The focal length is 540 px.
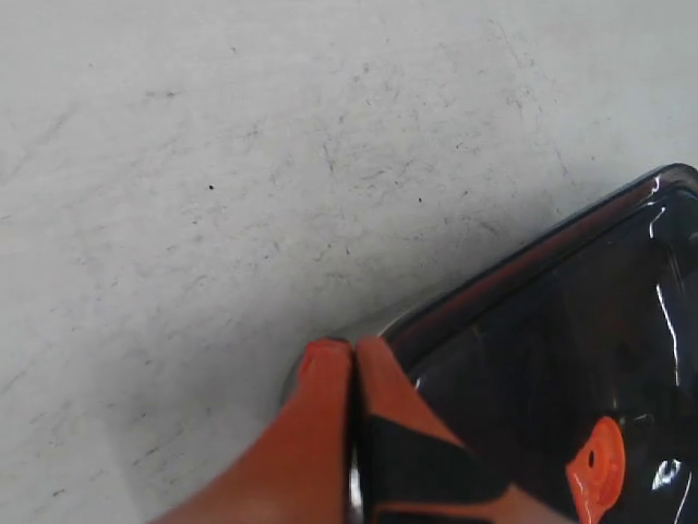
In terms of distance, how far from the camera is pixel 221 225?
193 mm

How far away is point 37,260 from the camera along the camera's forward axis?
6.31 inches

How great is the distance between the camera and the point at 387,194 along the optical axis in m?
0.24

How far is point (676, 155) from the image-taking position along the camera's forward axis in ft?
1.25

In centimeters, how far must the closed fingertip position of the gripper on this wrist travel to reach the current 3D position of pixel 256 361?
8.3

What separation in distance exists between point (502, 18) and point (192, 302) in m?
0.22

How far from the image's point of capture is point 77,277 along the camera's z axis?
0.543ft

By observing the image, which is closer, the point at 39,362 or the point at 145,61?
the point at 39,362

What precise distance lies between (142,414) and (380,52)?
175mm

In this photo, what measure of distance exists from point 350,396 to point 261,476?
0.101 ft

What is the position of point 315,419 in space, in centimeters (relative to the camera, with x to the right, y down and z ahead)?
(-0.5, 2.8, 8.3)

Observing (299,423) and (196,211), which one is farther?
(196,211)

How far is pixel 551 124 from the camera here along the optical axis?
306 mm

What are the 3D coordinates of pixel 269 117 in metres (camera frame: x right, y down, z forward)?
(-0.030, -0.046, 0.208)

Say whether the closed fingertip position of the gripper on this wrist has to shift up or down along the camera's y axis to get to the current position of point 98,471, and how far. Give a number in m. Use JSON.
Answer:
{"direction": "down", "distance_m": 0.038}

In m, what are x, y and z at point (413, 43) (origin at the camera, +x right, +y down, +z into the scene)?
(0.031, -0.092, 0.254)

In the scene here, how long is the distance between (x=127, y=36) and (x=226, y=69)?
0.04 meters

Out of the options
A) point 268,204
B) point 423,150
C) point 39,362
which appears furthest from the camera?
point 423,150

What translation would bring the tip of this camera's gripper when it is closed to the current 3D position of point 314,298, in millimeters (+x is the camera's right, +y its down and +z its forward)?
(-15, -8, 91)

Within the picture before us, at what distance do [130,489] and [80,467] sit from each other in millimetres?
17

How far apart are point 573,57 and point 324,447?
317 mm

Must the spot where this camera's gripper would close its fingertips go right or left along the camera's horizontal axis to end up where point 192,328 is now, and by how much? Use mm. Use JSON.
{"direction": "left", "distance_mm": 54}

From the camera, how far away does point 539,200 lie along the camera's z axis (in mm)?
294

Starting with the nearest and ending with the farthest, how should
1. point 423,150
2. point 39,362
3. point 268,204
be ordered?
point 39,362, point 268,204, point 423,150

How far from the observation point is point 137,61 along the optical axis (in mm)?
183

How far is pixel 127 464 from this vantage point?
0.549 feet
